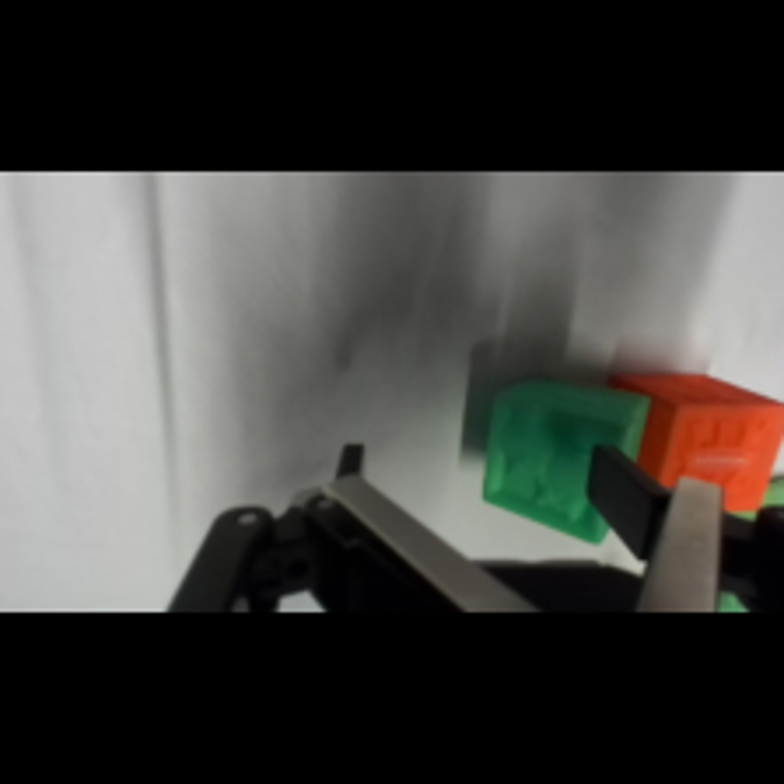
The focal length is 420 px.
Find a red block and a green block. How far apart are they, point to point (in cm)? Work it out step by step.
Red block: at (705, 428), depth: about 17.3 cm
Green block: at (544, 435), depth: about 18.1 cm
Gap across the image: about 6.3 cm
Depth gap = 18.1 - 17.3 = 0.8 cm
Total distance = sqrt(gap across the image^2 + depth gap^2) = sqrt(6.3^2 + 0.8^2) = 6.4 cm
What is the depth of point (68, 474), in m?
0.218
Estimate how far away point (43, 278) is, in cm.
19.0
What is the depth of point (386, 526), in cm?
9.3
